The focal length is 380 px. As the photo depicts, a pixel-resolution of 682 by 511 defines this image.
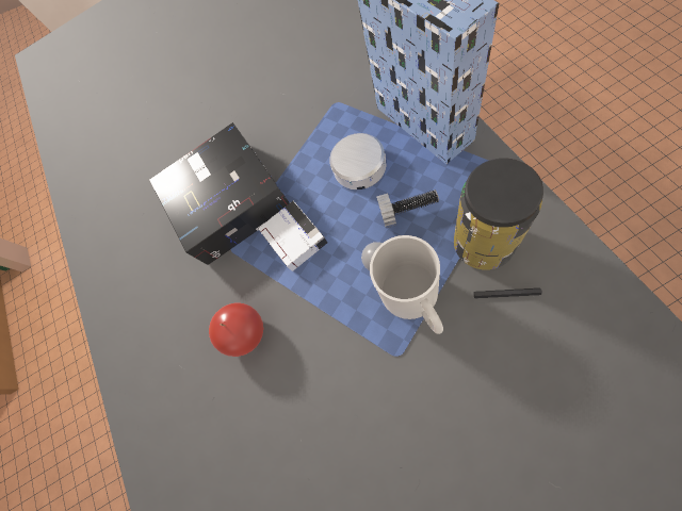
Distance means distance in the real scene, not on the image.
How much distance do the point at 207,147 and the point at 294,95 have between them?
19.4 cm

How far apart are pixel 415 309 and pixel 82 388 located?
1.576 meters

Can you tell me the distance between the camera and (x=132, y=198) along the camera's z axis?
693 millimetres

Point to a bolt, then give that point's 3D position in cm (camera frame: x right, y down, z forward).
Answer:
[404,205], at (8.9, -7.0, 53.6)

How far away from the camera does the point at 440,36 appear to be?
38.7 cm

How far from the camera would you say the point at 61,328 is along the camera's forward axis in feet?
5.259

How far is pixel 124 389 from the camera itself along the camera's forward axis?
571 mm

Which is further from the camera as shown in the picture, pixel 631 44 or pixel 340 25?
pixel 631 44

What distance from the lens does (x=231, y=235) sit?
1.910 ft

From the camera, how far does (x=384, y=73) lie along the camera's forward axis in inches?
21.14

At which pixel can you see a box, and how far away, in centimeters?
(217, 195), 57.4 centimeters

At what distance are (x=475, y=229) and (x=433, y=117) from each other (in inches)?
7.49

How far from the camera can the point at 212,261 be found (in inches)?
23.87

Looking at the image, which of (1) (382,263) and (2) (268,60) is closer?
(1) (382,263)

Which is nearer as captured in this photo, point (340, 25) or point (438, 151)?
point (438, 151)

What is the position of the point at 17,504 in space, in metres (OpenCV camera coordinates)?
(-1.181, 0.908, 1.387)

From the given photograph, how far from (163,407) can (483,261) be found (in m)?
0.488

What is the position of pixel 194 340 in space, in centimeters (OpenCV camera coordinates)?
(-22.1, 12.8, 57.2)

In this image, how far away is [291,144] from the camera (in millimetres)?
656

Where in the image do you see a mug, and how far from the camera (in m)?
(407, 278), 0.527 m
